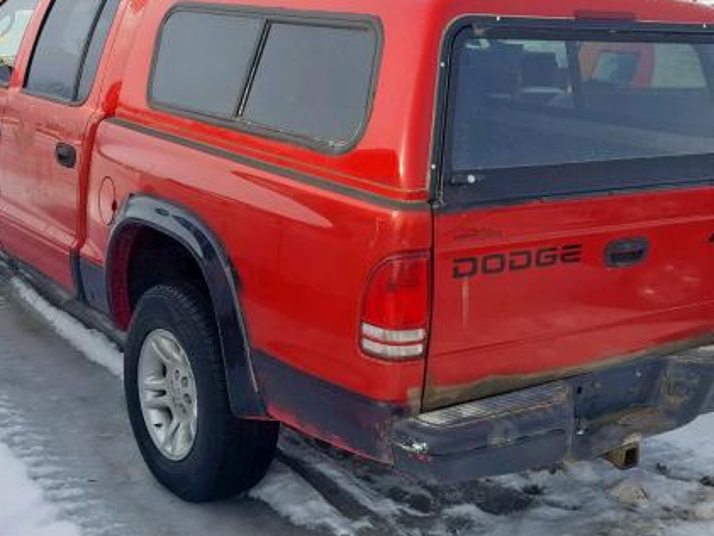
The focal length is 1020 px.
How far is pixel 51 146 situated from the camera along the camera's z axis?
4463 mm

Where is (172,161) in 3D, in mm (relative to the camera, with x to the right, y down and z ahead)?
(-646, -371, 3598)

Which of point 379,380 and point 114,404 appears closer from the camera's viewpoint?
point 379,380

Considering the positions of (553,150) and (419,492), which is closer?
(553,150)

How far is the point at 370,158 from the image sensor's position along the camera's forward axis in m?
2.84

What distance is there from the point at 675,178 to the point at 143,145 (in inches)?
75.0

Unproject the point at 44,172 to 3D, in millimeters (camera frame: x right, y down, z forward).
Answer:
(-1374, -423, 4552)

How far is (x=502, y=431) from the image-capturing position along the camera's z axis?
2.82m

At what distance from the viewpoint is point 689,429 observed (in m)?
4.34

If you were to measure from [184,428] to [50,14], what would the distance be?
7.42 ft

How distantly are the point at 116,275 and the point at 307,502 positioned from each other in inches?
45.0

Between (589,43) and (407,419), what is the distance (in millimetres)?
1348

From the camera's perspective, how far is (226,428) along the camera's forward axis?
347cm

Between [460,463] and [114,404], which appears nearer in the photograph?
[460,463]

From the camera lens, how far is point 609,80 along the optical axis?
338 cm

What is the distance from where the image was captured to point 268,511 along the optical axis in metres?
3.70

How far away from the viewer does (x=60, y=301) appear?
588 cm

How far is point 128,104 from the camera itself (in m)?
4.04

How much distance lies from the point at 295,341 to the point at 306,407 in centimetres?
20

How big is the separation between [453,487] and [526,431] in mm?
1108

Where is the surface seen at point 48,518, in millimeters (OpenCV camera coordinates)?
(-1057, 857, 3553)

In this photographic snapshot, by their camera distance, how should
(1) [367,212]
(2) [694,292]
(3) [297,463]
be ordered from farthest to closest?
(3) [297,463] > (2) [694,292] > (1) [367,212]

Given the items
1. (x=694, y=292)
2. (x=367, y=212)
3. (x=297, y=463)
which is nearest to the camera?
(x=367, y=212)
